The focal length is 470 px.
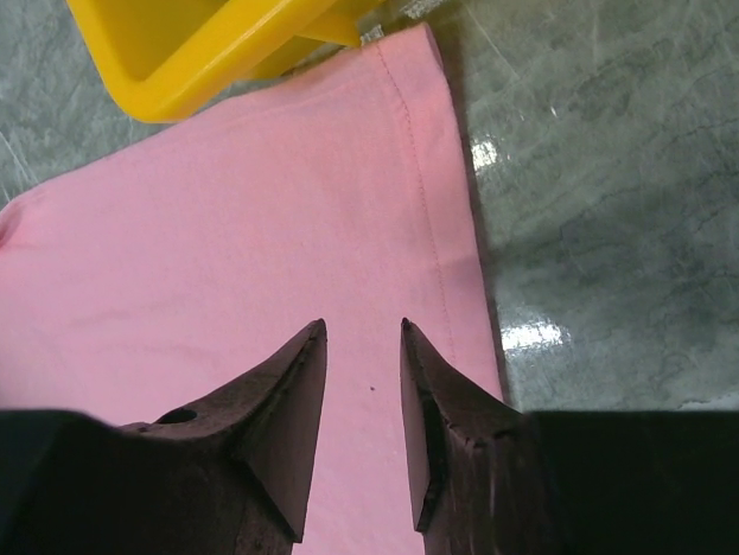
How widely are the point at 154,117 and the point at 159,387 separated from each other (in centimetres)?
20.9

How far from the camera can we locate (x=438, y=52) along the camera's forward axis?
0.149 meters

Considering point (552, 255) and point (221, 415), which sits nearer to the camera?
point (221, 415)

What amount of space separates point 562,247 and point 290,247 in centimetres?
11.6

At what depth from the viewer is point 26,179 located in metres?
0.310

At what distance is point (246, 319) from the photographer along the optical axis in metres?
0.240

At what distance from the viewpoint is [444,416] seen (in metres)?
0.075

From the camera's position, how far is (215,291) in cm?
24.6

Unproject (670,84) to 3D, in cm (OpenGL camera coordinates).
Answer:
(8.3, 5.3, -12.5)

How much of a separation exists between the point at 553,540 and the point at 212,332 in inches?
9.72

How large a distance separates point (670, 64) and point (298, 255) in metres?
0.151

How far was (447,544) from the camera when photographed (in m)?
0.070

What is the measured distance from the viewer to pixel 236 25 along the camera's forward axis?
114mm

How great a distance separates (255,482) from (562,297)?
121 millimetres

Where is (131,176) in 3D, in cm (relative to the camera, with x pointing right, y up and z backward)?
(-12.9, 5.5, -25.3)

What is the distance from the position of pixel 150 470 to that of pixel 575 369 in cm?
15.0

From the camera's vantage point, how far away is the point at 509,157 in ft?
0.500

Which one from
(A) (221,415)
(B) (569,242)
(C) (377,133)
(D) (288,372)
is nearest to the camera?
(A) (221,415)

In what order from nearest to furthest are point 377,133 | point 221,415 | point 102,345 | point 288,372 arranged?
1. point 221,415
2. point 288,372
3. point 377,133
4. point 102,345

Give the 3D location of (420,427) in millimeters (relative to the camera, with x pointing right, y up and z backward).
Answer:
(9, -27, -85)

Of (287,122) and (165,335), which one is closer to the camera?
(287,122)

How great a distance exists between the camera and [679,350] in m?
0.144

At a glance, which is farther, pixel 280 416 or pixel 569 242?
pixel 569 242
